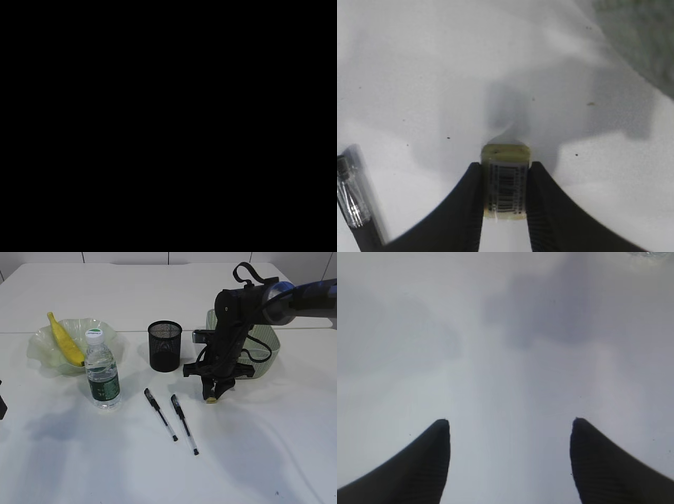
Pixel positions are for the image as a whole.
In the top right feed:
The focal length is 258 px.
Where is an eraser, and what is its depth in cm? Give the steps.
Position in the image: (505, 181)
Edges: (505, 138), (505, 219)
Size in the image = 219 − 138 = 81 px
True size ≈ 3.6 cm
Distance = focal length × true size / size in the image = 258 × 3.6 / 81 = 11.5 cm
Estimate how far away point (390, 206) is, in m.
0.134
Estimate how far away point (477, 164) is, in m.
0.114
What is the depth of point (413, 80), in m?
0.113
